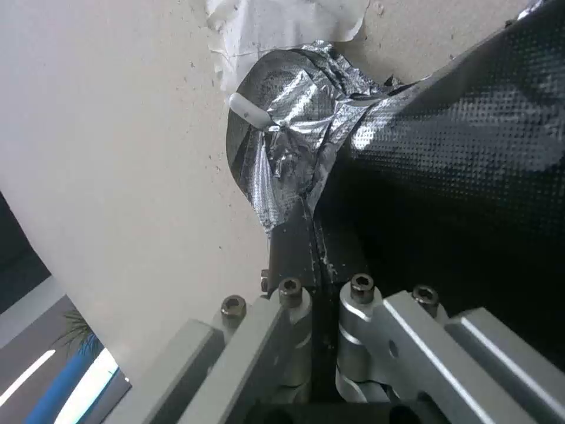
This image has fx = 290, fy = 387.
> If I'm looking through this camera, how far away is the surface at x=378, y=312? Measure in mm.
85 millimetres
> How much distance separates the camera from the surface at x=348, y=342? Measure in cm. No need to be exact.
9 centimetres
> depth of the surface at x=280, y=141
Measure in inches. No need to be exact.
5 inches
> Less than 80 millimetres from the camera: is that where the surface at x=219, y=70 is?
Nope
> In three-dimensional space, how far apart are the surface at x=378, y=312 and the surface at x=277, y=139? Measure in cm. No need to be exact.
7 centimetres
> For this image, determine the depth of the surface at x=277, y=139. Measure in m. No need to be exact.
0.13 metres
